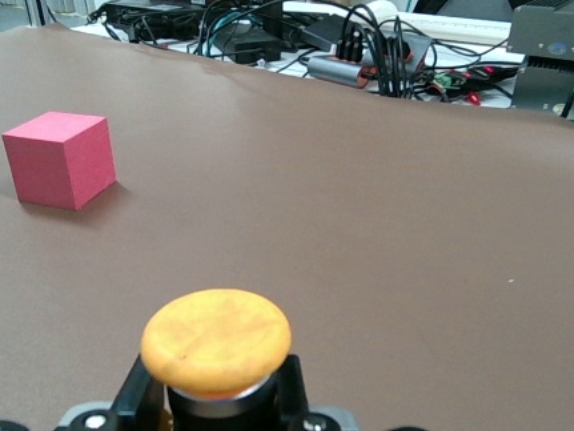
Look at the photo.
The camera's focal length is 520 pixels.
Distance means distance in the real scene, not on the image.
[INFO] est. distance pixel (528, 123) to pixel (97, 307): 47 centimeters
[INFO] farther from camera (the orange cap seen at (216, 345) vs pixel (333, 329)): Pixel (333, 329)
[INFO] farther from lens, pixel (528, 123) or pixel (494, 260): Pixel (528, 123)
[INFO] which farther pixel (59, 276) or pixel (73, 33): Pixel (73, 33)
